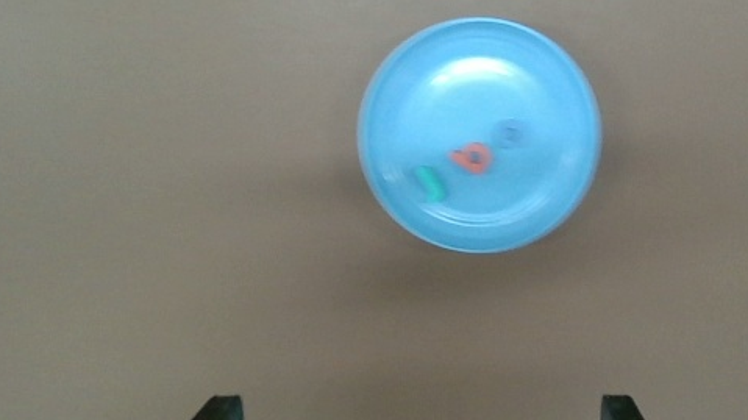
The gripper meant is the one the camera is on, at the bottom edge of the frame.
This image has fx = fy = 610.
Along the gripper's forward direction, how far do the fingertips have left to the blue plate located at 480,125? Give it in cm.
Something like 36.6 centimeters.
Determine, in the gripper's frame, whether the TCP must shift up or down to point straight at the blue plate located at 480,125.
Go up.
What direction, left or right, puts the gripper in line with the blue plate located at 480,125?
The blue plate located at 480,125? right.
